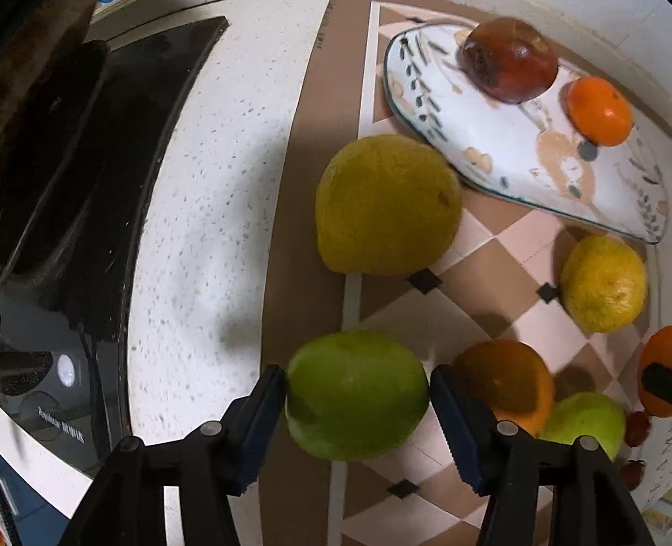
Would you say the point at (113, 246) is behind the point at (436, 239), depth-wise, from the camera's view? (yes/no)

Yes

Compute the depth of the point at (163, 383) in camera coordinates. (in inches) Just the number.

5.6

Distance of the point at (413, 252) relative to the point at (113, 246)? (in inches) Just the number.

7.0

Which of the point at (413, 252) and the point at (553, 197) is the camera farther from?

point at (553, 197)

Camera distance of the point at (319, 505)? (in inches) Just the number.

5.1

Could you estimate how far the point at (128, 118) is from the camera? (in inches) Just the number.

6.7

